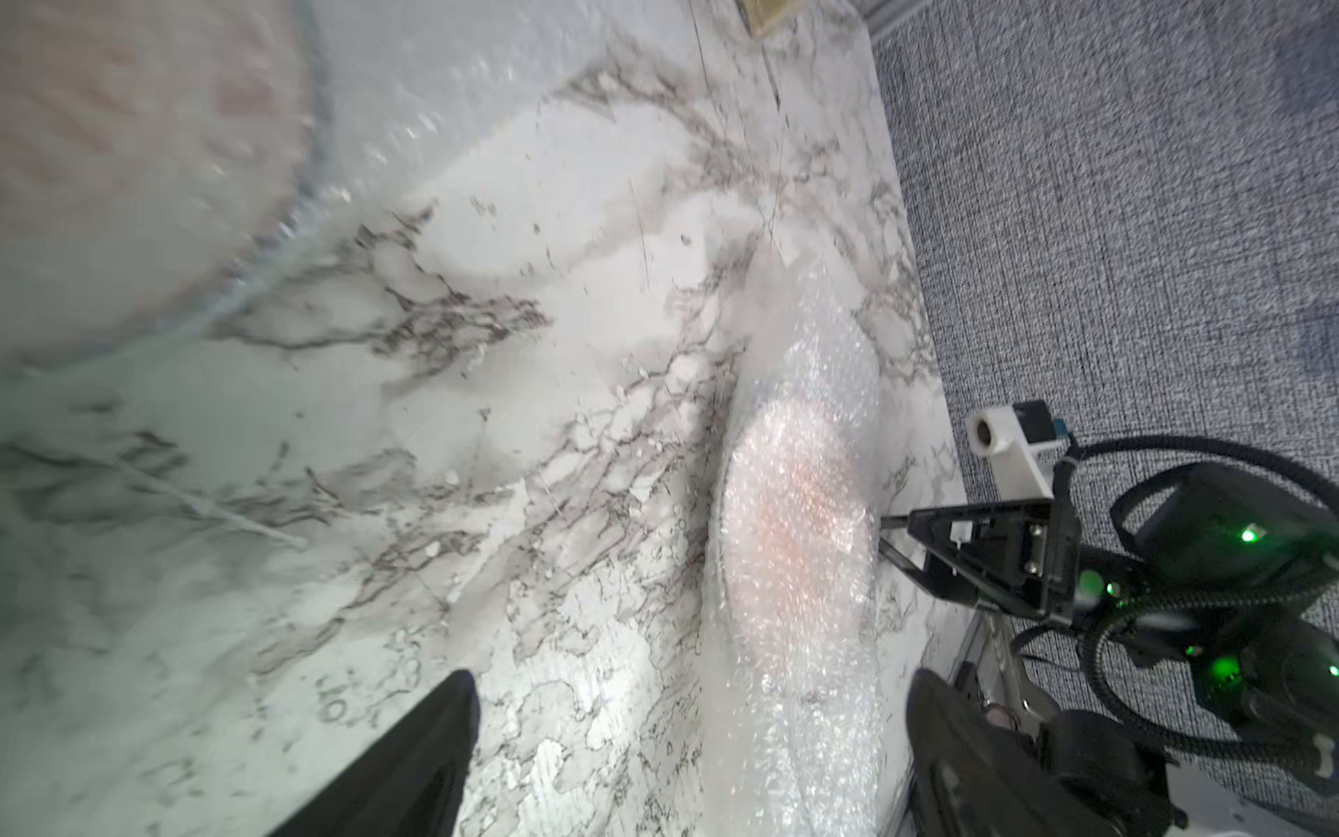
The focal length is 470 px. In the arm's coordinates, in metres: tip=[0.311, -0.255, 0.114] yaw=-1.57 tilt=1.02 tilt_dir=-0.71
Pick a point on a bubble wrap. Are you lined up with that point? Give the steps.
Bubble wrap: pixel (788, 600)
Spot straight below the gripper: (469, 628)
Error right in the image ≈ 0.185 m
Error up in the image ≈ -0.005 m, after correcting for the viewing angle (in raw pixels, the point is above the landing spot)
Image right, in the arm's axes = (cos(yaw), sin(yaw)) = (cos(-1.57), sin(-1.57)) = (0.001, -1.000)
Image up, in the arm's axes = (-sin(yaw), cos(yaw)) = (1.000, 0.001)
Move = error right × image right + error up × image up = 0.185 × (0.001, -1.000) + (-0.005) × (1.000, 0.001) = (-0.005, -0.185) m
Goal = tip + move = (0.311, -0.255) + (-0.005, -0.185) = (0.306, -0.440) m
Distance to move = √((-0.005)² + (-0.185)²) = 0.185 m
Lined up (within 0.02 m)? 0.185 ≥ 0.02, so no
